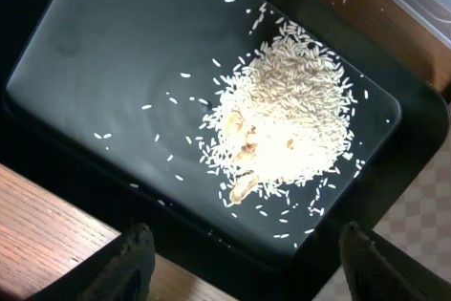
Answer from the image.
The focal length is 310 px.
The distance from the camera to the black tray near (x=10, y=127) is 21.5 centimetres.
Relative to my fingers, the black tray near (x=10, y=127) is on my left.
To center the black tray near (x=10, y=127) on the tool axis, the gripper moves 16.4 centimetres left and 2.1 centimetres down.
